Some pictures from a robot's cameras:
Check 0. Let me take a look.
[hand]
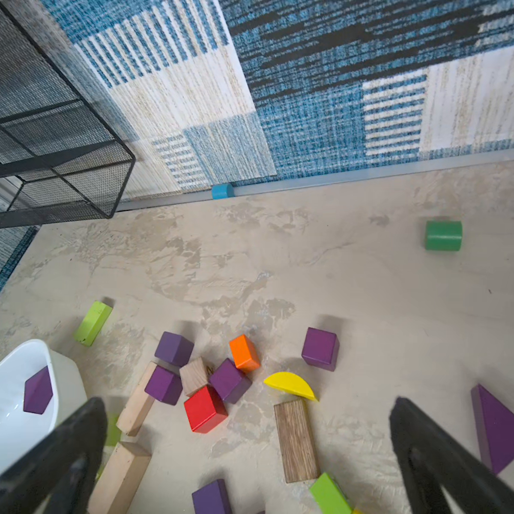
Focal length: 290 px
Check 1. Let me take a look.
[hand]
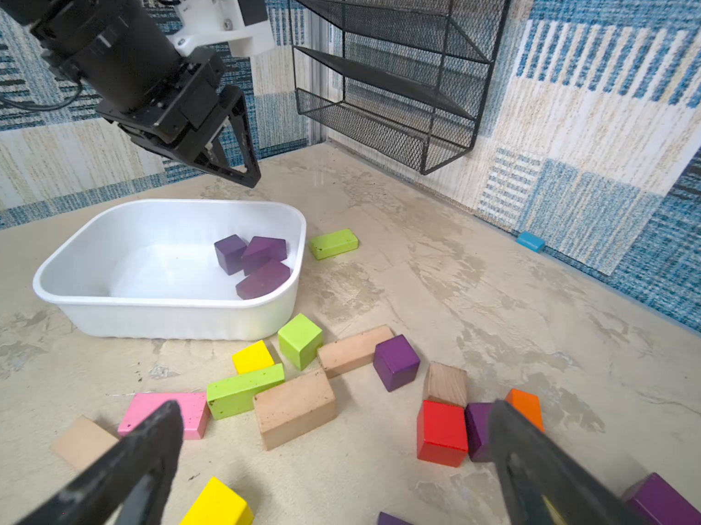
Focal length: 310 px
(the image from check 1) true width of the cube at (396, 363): 4 centimeters
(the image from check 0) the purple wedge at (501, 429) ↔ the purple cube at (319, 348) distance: 14 centimeters
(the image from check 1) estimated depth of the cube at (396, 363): 27 centimeters
